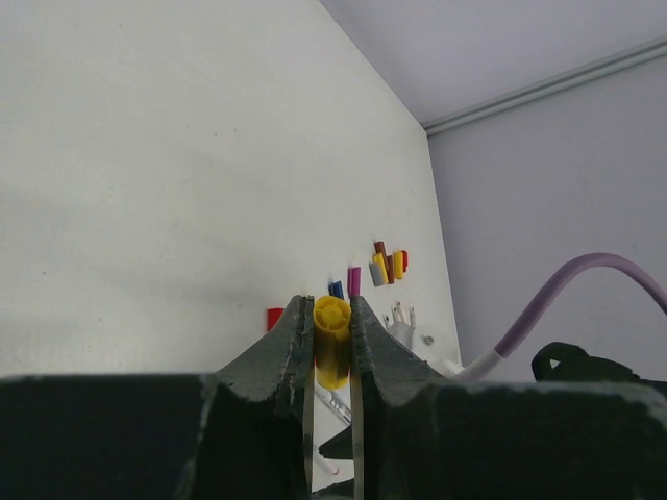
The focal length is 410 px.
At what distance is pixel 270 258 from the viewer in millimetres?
369

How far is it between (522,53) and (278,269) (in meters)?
0.673

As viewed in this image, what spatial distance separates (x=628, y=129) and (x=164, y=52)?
2.751 ft

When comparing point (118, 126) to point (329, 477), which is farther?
point (329, 477)

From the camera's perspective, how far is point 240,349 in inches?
12.42

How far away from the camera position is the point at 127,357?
23.8 cm

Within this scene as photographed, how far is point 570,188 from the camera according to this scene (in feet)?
2.645

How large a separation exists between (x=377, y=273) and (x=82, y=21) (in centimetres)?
39.7

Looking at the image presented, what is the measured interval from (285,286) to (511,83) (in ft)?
2.384

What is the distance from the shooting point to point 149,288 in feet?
0.851

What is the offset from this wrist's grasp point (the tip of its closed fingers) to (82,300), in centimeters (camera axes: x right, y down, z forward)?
(-13.8, 0.7, 7.3)

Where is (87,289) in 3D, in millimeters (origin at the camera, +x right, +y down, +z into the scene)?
(-138, 19, 226)

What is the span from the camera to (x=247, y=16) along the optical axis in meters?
0.416

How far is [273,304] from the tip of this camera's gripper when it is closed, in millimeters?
218

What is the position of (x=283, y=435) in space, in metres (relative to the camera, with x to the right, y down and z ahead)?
(-0.009, 0.033, 0.074)

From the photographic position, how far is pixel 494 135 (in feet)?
2.967

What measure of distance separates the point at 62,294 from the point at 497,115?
923 mm

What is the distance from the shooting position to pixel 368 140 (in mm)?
628

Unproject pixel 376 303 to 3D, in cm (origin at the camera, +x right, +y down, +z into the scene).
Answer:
(5.6, 6.5, 53.6)

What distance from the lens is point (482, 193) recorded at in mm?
895

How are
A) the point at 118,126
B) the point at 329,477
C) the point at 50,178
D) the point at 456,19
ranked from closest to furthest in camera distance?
the point at 50,178, the point at 118,126, the point at 329,477, the point at 456,19

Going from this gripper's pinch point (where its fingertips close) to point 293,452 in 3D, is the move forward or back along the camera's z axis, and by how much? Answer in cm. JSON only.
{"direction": "back", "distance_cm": 6.1}

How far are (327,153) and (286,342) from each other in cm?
43.3

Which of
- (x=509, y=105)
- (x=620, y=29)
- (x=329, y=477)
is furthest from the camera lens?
(x=509, y=105)

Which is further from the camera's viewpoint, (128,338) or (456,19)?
(456,19)

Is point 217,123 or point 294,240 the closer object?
point 217,123

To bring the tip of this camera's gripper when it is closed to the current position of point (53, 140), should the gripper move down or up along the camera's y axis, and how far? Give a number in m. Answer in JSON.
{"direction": "up", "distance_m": 0.082}
